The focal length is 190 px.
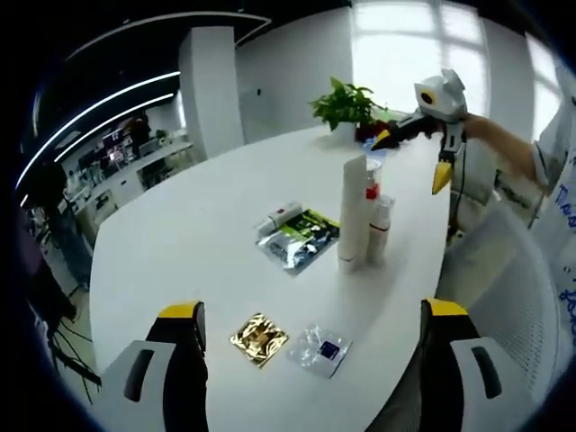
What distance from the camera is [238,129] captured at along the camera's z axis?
2546 mm

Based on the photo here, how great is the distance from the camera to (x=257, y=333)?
8.89 inches

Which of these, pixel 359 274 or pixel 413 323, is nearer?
pixel 413 323

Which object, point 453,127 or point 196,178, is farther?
point 196,178

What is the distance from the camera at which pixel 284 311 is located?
0.834 ft

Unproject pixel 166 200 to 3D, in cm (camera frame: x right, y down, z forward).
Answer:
(-54.5, -8.5, 59.1)

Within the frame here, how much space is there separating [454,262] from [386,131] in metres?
0.28

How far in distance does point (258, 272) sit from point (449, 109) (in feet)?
1.34

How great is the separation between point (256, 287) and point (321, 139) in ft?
3.37

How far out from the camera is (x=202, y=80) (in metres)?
1.68

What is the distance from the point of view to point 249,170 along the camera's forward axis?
0.73m

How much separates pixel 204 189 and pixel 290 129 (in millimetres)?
2419

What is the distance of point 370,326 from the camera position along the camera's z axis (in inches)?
8.83

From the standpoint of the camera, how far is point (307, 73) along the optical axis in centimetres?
199.7

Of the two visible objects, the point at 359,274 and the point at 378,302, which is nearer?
the point at 378,302

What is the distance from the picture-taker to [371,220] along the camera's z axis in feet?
0.88

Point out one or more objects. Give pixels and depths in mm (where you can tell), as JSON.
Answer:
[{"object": "potted plant", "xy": [345, 103], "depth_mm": 854}, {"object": "gold sachet", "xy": [258, 338], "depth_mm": 219}, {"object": "tall white bottle", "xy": [353, 211], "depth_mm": 232}, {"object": "white tube", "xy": [279, 218], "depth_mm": 403}, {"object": "mesh chair", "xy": [504, 288]}, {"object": "red band", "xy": [372, 192]}]

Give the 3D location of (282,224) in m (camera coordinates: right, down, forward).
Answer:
(-0.053, 0.005, 0.417)
